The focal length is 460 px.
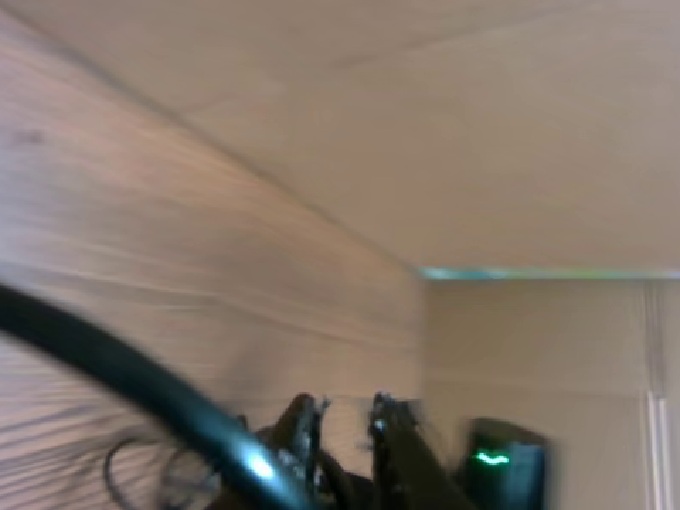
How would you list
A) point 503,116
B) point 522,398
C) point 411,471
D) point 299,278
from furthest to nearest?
point 522,398
point 299,278
point 503,116
point 411,471

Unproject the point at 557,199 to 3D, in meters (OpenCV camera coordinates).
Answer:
(0.260, -0.067, 0.543)

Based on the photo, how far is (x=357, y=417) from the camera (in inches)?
28.82

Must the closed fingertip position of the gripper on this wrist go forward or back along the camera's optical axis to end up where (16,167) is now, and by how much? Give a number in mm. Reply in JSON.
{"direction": "forward", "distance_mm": 216}

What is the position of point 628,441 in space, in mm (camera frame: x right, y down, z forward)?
(513, 332, 799)

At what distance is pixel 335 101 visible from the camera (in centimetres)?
38.9

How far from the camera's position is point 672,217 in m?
0.562

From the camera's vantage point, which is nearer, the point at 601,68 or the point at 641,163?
the point at 601,68

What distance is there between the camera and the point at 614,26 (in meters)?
0.283

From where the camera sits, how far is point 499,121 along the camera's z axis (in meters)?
0.397

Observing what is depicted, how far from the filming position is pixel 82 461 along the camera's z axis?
343 mm

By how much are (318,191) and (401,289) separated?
398 millimetres

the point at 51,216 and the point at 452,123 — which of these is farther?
the point at 452,123

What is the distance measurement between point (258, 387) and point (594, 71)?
442 millimetres

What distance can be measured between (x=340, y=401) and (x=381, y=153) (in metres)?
0.391

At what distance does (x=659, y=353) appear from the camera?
808 mm

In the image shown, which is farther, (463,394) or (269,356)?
(463,394)

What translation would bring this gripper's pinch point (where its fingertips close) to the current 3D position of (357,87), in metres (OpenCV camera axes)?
(0.013, -0.168, 0.274)

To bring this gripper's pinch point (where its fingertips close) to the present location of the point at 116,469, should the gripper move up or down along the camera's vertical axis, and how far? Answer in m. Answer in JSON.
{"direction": "down", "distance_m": 0.137}

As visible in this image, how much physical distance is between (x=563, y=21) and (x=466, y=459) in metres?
0.304

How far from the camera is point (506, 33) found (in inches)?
11.73

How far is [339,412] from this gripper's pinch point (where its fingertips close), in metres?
0.621

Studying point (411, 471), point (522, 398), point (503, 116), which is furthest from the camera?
point (522, 398)

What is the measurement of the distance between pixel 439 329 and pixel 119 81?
2.648ft

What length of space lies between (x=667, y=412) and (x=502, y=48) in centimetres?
78.0

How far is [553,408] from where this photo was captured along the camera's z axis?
34.17 inches

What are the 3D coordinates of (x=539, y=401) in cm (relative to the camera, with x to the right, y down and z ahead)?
(38.8, 28.6, 88.2)
